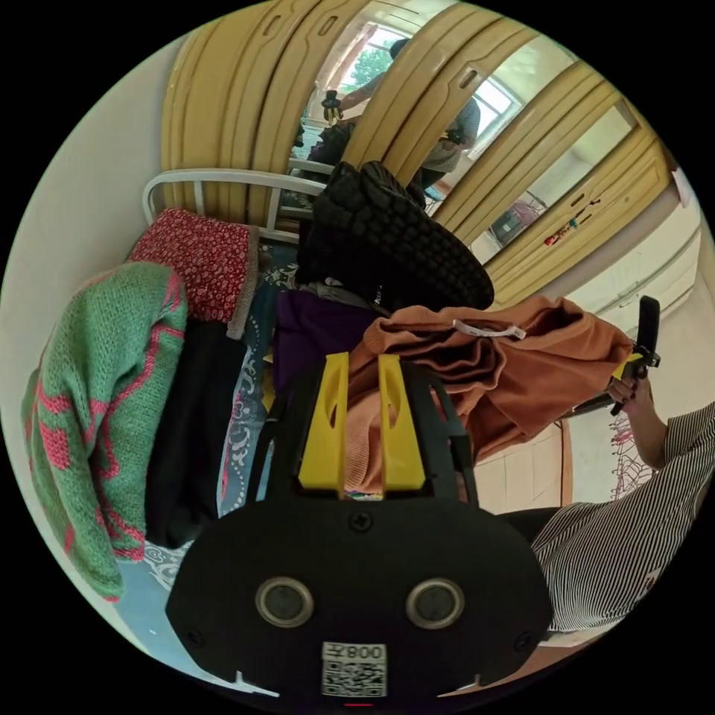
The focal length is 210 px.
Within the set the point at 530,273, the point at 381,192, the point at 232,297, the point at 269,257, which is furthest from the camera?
the point at 530,273

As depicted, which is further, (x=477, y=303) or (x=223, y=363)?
(x=477, y=303)

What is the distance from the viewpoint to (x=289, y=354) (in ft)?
1.646

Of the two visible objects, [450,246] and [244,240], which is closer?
[450,246]

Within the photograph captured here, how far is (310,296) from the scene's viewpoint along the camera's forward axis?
586 millimetres

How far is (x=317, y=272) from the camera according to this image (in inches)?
21.11

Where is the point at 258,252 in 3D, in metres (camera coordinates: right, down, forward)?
(-0.357, -0.391, 0.622)

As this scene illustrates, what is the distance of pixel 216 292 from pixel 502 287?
1783mm

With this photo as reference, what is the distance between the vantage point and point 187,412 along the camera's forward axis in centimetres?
24.3

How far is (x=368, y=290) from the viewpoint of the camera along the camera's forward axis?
56.1cm

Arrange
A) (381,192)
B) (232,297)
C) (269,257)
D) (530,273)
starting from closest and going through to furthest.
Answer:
(381,192) < (232,297) < (269,257) < (530,273)

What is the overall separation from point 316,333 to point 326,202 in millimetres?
323

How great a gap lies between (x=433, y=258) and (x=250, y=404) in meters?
0.670

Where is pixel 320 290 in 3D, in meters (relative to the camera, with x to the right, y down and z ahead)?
(-0.115, -0.214, 0.582)

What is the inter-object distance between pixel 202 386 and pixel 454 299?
65.1 centimetres

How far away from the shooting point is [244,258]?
0.570 m

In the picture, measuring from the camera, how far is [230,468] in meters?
0.515

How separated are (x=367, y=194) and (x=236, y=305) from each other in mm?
426

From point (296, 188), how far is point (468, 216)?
2.871 ft

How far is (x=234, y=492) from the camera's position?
0.495m

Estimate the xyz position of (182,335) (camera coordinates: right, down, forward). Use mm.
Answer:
(-290, -46, 265)

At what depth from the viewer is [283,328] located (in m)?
0.545

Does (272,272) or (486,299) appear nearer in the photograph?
(486,299)
